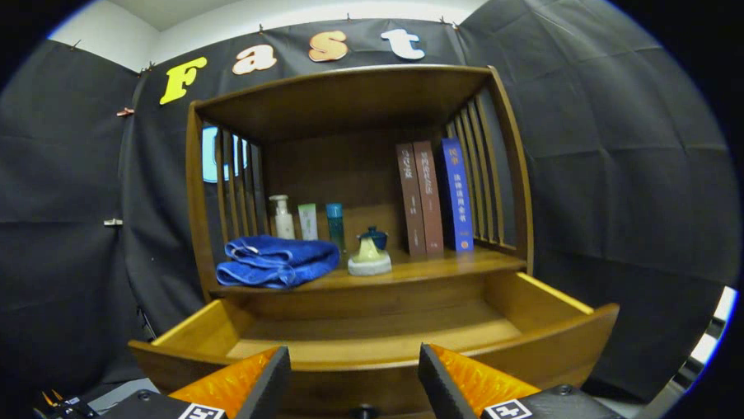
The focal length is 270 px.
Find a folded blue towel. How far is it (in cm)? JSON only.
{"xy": [274, 261], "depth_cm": 43.3}
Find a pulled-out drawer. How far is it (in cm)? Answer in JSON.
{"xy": [366, 337], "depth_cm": 41.9}
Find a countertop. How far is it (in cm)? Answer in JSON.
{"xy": [432, 265], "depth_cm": 45.6}
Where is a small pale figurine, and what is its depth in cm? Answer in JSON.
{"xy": [370, 260], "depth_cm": 44.7}
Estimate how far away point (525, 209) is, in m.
0.349
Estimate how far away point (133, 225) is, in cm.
101.9
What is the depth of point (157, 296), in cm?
108.5
